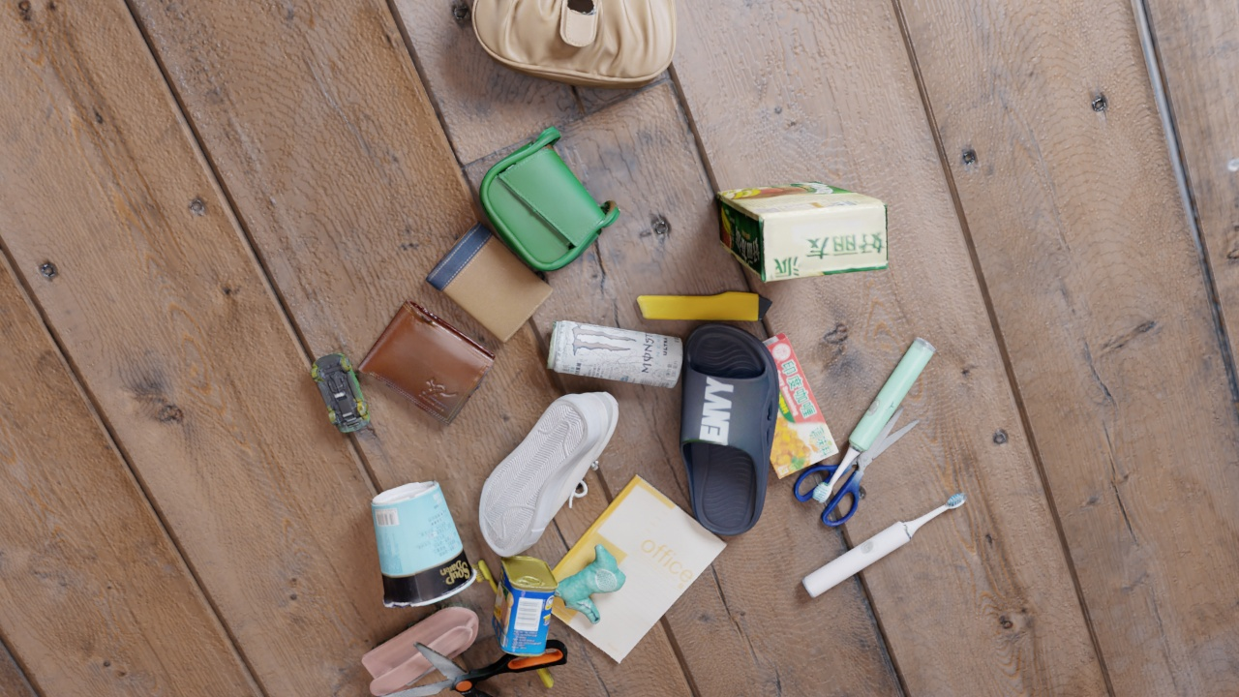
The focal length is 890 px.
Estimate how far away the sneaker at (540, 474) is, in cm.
101.9
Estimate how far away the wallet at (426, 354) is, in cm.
100.1
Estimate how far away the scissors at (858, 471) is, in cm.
105.8
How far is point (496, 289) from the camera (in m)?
0.965
